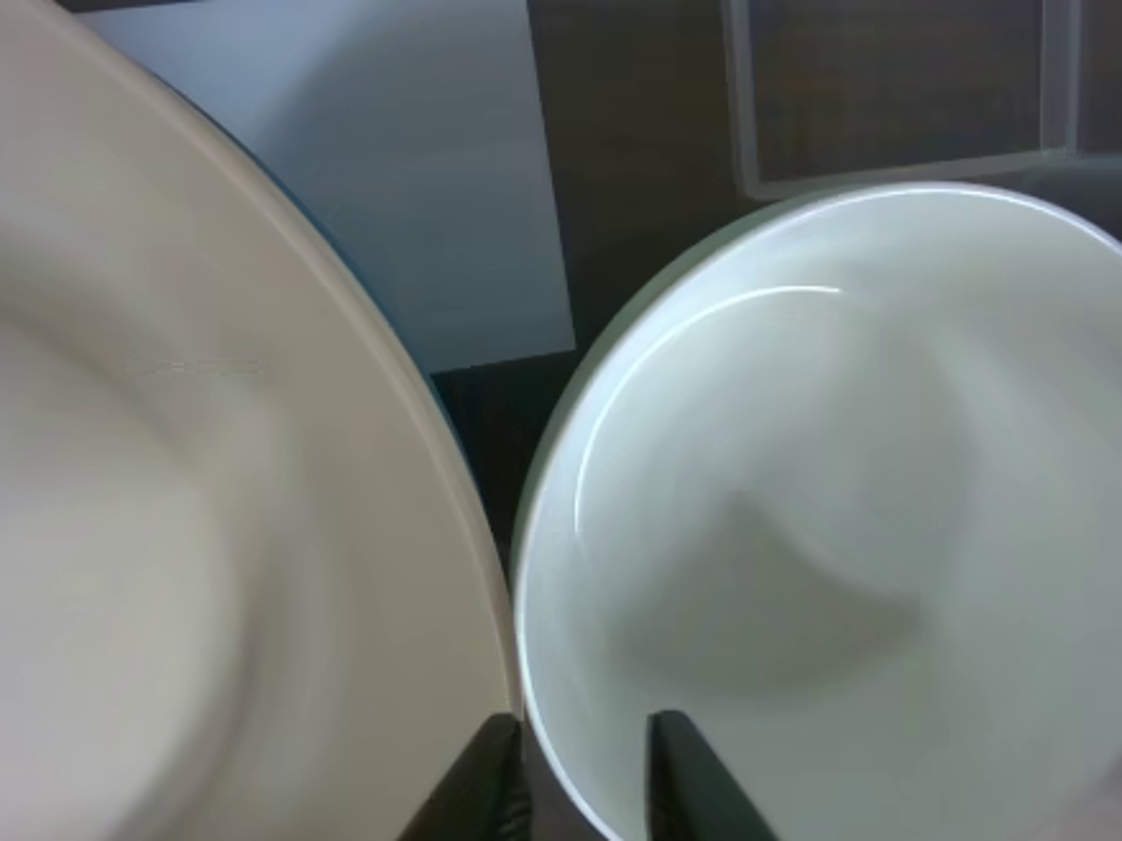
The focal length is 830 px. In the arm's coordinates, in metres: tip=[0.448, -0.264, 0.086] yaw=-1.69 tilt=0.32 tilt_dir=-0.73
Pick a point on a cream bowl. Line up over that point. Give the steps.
Cream bowl: at (31, 512)
Going straight down, the gripper lands at: (516, 539)
Offset right in the image ~ -0.081 m
Offset up in the image ~ 0.015 m
Image right, in the arm's axes = (cos(yaw), sin(yaw)) = (cos(-1.69), sin(-1.69)) = (-0.119, -0.993)
Image up, in the arm's axes = (-sin(yaw), cos(yaw)) = (0.993, -0.119)
Move = offset right * image right + offset up * image up = -0.081 * (-0.119, -0.993) + 0.015 * (0.993, -0.119) = (0.025, 0.079) m
Target = tip + move = (0.448, -0.264) + (0.025, 0.079) = (0.473, -0.185) m
Length of the move = sqrt(0.025**2 + 0.079**2) = 0.083 m
Lined up to begin with (within 0.02 m)? 0.083 >= 0.02, so no
